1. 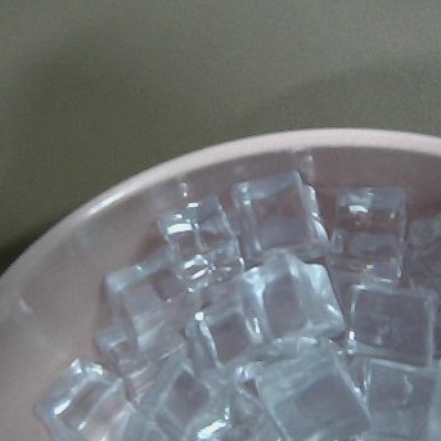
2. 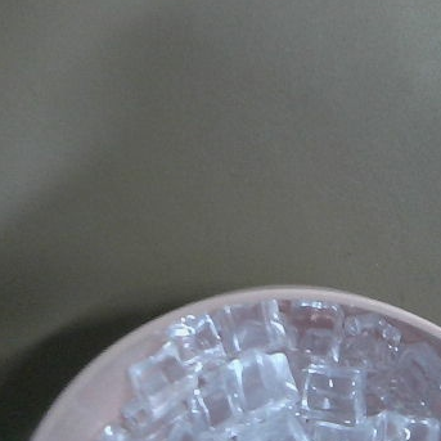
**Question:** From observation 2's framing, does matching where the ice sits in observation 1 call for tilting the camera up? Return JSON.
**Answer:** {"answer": "no"}

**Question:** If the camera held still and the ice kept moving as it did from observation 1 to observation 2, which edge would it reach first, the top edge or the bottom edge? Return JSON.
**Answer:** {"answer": "the bottom edge"}

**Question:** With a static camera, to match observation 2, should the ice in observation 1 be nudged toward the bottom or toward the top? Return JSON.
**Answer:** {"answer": "toward the bottom"}

